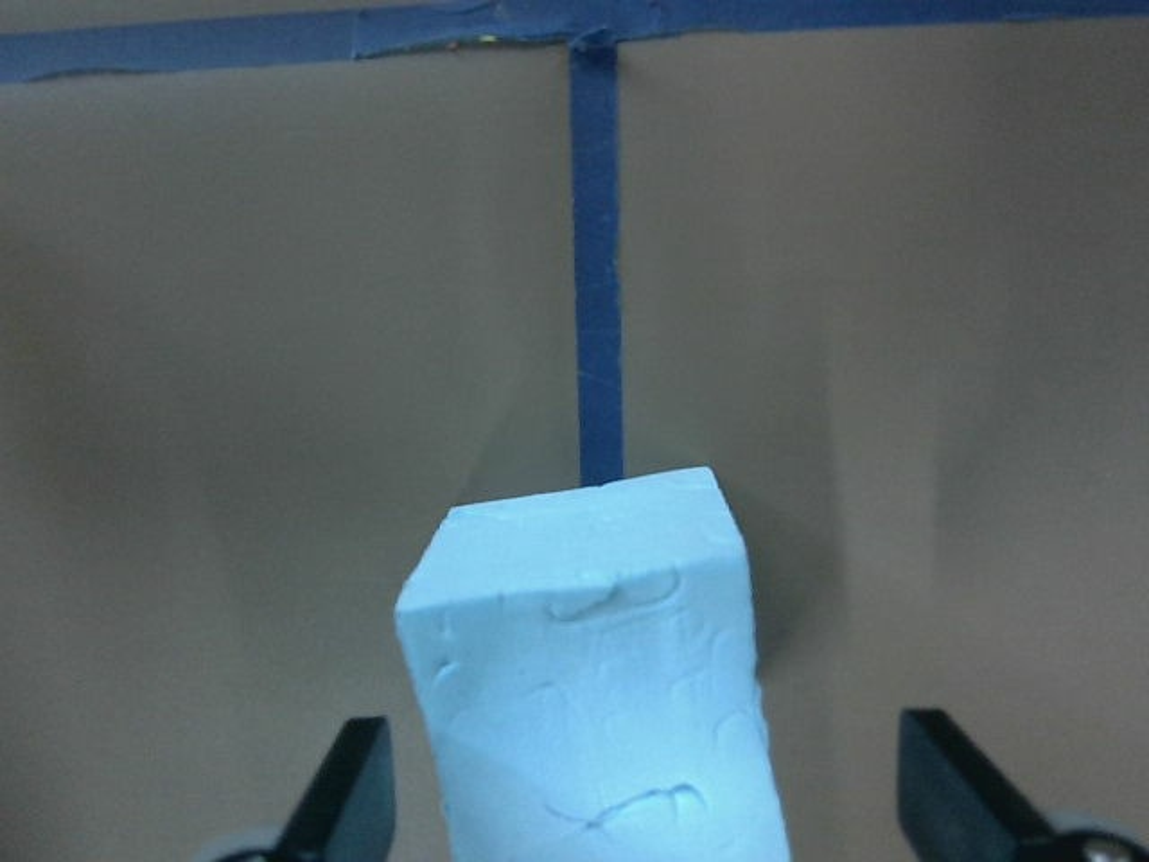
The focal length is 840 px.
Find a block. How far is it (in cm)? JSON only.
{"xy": [577, 624], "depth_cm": 13.7}
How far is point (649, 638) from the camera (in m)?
0.14
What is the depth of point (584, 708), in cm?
14.0
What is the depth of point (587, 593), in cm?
13.6
